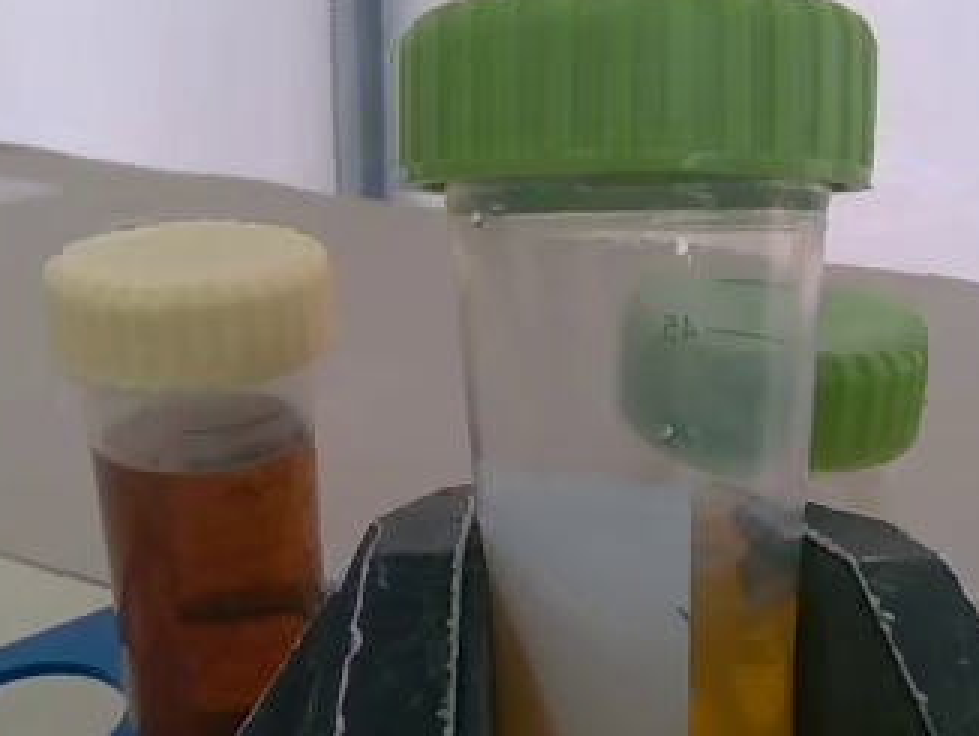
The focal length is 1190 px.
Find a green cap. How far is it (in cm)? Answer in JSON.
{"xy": [614, 76], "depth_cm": 6.8}
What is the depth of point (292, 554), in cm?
14.8
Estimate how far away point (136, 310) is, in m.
0.13
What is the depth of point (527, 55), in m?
0.07
